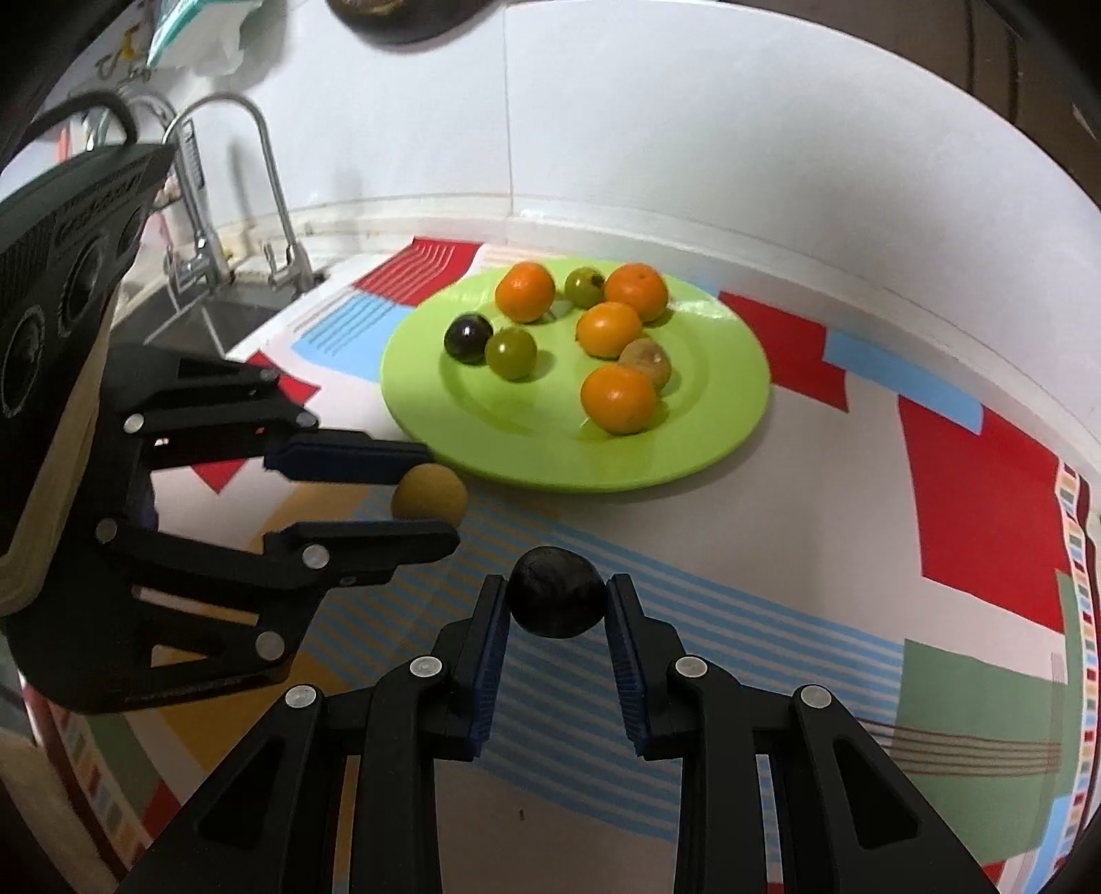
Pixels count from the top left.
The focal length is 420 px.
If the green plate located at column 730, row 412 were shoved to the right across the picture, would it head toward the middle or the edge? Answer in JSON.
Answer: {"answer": "the edge"}
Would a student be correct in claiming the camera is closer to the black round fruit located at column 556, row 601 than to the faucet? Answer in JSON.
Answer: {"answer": "yes"}
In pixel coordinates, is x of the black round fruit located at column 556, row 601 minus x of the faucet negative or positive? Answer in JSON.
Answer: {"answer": "positive"}
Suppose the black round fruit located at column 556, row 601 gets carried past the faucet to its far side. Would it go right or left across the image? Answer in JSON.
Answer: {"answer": "left"}
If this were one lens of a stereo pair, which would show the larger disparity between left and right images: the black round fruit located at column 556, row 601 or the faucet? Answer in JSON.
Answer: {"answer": "the black round fruit"}
